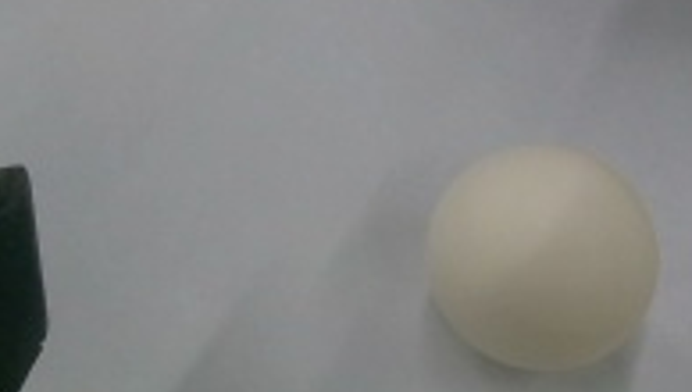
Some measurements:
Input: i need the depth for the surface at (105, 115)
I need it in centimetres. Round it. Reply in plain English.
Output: Estimated at 18 cm.
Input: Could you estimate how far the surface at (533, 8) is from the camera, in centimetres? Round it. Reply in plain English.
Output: It's roughly 22 cm from the lens.
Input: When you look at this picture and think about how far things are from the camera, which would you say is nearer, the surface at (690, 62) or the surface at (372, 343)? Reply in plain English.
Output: The surface at (372, 343) is closer to the camera.
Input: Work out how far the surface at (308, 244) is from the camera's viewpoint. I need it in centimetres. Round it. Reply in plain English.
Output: Around 16 cm.
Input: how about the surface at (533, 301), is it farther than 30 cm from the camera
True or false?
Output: False.
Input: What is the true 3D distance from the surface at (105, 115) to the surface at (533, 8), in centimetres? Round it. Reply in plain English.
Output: About 13 cm.
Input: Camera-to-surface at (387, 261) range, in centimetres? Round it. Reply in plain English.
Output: I'd say 16 cm.
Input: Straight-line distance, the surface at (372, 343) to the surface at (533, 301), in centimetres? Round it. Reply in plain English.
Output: Approximately 4 cm.
